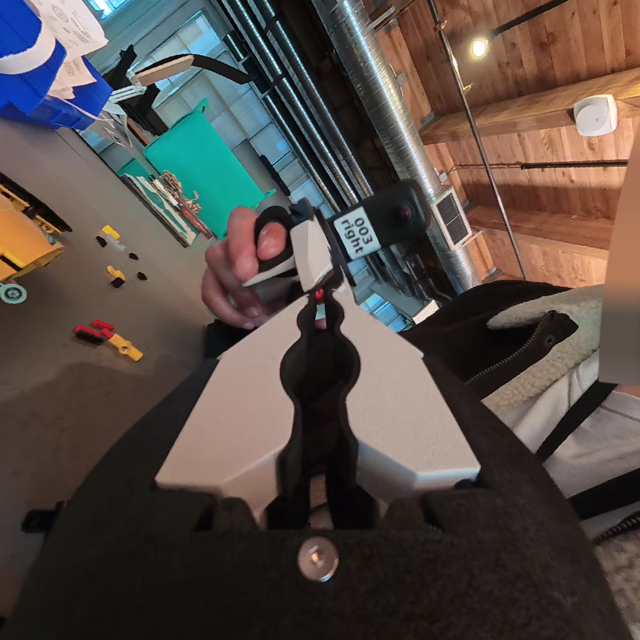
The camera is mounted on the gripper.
Q1. Say the depth of the point at 595,139.
A1. 2696 mm.

Q2. Say the depth of the point at 416,196.
A2. 268 mm.

Q3. Say the depth of the point at 96,184.
A3. 494 mm.

